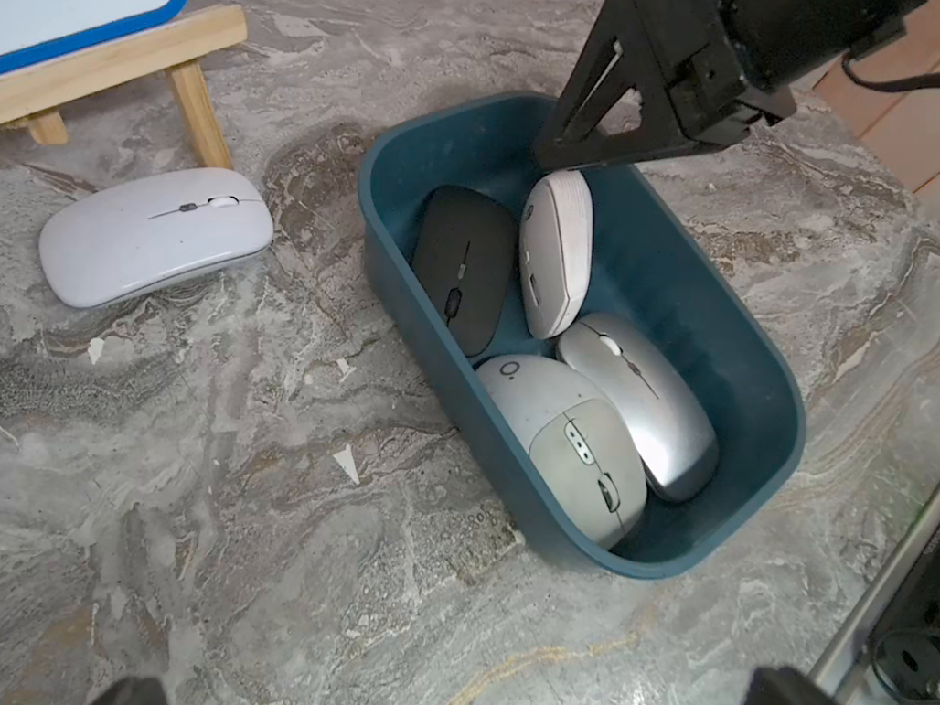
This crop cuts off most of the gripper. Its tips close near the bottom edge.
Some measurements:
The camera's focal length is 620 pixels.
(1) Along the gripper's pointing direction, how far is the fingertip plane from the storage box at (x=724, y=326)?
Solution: Something like 24.8 centimetres.
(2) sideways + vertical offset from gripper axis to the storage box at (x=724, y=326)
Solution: To center the storage box at (x=724, y=326) on the tool axis, the gripper moves 14.9 centimetres to the right and 6.1 centimetres down.
